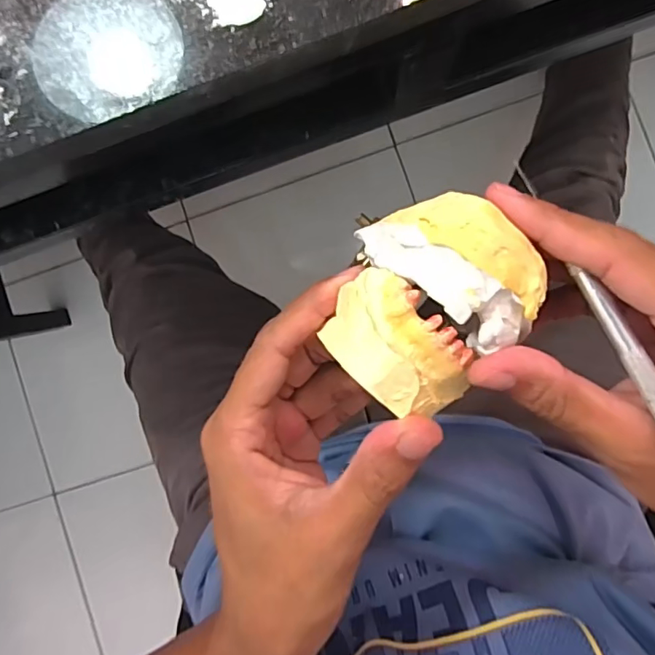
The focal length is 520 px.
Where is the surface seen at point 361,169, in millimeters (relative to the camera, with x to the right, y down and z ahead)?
(60, -292, 917)

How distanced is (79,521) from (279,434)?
3.303 feet

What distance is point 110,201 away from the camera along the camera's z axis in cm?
30.5

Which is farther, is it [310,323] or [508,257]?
[310,323]

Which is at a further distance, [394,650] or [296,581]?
[394,650]

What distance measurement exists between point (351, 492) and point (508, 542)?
18.1 centimetres

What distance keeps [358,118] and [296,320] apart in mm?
151

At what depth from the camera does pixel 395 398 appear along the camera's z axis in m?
0.18

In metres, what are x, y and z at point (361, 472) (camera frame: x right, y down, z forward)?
(0.011, 0.046, 0.184)

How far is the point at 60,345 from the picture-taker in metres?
1.08

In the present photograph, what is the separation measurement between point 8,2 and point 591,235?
0.22 m

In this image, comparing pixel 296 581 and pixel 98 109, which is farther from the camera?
pixel 296 581

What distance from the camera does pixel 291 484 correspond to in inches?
8.11

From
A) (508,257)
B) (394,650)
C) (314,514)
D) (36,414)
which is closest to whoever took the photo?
(508,257)

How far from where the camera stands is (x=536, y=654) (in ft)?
0.85

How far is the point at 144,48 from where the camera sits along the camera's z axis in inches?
6.67

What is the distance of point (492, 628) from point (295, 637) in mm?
117

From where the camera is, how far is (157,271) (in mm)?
573

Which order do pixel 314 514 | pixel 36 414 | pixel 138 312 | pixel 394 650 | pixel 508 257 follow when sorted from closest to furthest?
pixel 508 257 → pixel 314 514 → pixel 394 650 → pixel 138 312 → pixel 36 414

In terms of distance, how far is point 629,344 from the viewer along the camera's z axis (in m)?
0.18

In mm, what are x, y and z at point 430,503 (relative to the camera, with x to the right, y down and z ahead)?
(60, 100, 331)

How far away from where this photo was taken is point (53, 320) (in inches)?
36.80

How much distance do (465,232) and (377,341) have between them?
1.84 inches
